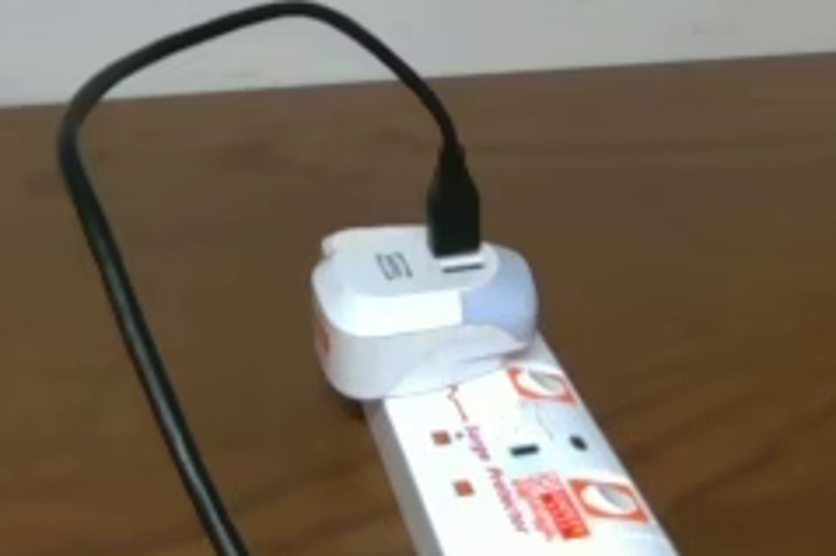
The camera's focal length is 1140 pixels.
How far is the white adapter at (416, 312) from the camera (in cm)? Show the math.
Actual size ~ 6.8 cm
Opposite edges: (316, 312), (533, 312)
Size in the image = 533 - 316 = 217 px
Distance from the camera = focal length * actual size / size in the image = 1140 * 6.8 / 217 = 35.7 cm
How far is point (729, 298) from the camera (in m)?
0.456
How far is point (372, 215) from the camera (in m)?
0.502
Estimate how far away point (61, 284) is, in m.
0.450
